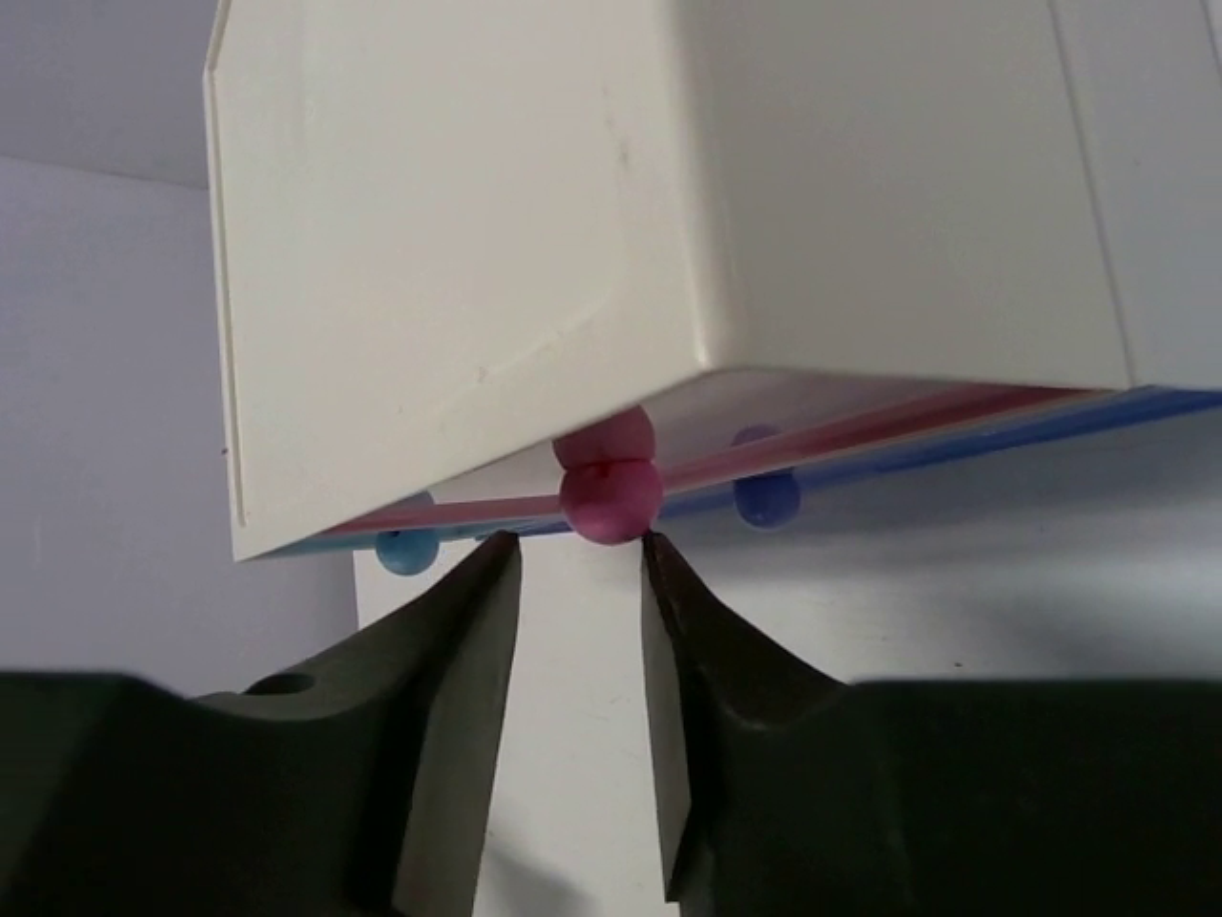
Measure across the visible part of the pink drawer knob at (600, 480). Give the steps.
Actual size ~ 1.8 cm
Opposite edges: (559, 488), (657, 470)
Size in pixels = sqrt((657 - 559)**2 + (488 - 470)**2) = 100 px
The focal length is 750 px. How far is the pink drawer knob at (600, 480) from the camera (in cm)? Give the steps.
Distance = focal length * actual size / size in pixels = 750 * 1.8 / 100 = 13.5 cm
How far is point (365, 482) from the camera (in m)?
0.13
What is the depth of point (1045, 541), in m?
0.19
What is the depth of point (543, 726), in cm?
40.9
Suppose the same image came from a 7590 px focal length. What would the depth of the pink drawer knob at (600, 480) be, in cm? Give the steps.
Distance = focal length * actual size / size in pixels = 7590 * 1.8 / 100 = 136.6 cm
